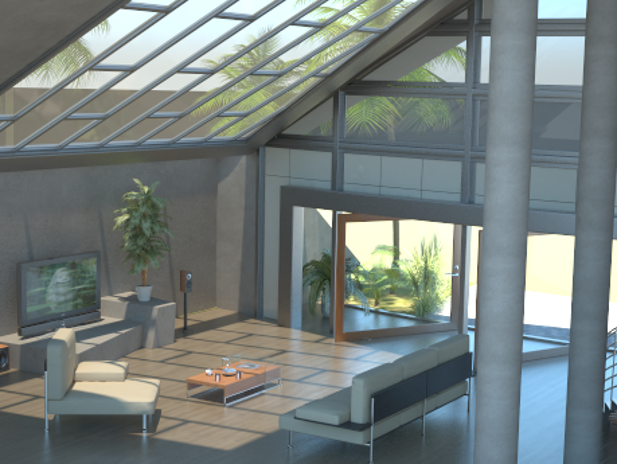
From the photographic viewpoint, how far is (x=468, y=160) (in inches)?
668

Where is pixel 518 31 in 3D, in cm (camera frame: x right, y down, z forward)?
(171, -163, 966)

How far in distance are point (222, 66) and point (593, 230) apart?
537cm

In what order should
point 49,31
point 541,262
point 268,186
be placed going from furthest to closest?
point 268,186 > point 541,262 > point 49,31

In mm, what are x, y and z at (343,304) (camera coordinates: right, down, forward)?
(538, 1110, 18208)

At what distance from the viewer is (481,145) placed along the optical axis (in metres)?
16.9

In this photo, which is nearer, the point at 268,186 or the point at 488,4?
the point at 488,4

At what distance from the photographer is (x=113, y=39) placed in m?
12.6

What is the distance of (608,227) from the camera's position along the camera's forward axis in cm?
1187

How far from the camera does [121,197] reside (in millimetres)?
18473

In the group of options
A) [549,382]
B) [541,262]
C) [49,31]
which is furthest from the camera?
[541,262]

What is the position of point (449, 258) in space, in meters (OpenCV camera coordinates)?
(2.27, 0.43, 19.08)

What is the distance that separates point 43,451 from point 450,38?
8.26 m

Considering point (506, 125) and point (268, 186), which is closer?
point (506, 125)

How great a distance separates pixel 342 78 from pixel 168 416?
5994 millimetres

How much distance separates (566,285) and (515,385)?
7.70 meters

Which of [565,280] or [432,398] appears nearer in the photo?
[432,398]

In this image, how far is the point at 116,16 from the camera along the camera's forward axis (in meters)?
12.1

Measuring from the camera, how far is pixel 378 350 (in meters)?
17.7

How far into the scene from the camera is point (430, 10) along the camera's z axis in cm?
1597

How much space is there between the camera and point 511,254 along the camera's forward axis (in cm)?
989

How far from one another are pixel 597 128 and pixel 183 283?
8.61m

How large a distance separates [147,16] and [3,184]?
196 inches
